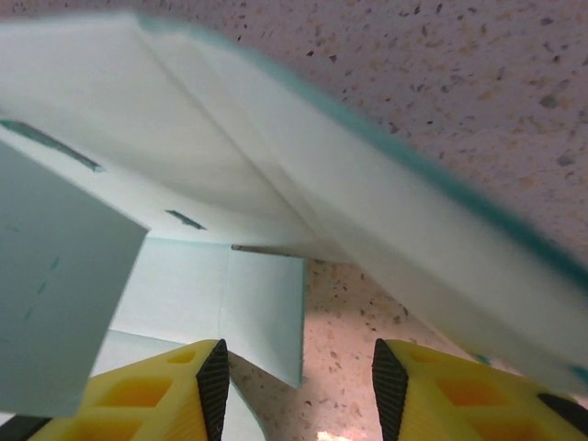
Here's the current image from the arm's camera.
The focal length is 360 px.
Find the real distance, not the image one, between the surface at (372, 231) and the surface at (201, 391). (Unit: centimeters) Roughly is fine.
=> 7 cm.
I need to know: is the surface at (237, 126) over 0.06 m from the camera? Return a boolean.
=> True
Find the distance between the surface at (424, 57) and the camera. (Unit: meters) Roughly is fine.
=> 0.11 m.
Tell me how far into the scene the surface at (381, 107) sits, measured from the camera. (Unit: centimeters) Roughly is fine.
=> 12 cm.
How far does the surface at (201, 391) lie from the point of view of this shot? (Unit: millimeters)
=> 71 mm.
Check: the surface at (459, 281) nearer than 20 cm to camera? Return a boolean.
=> True
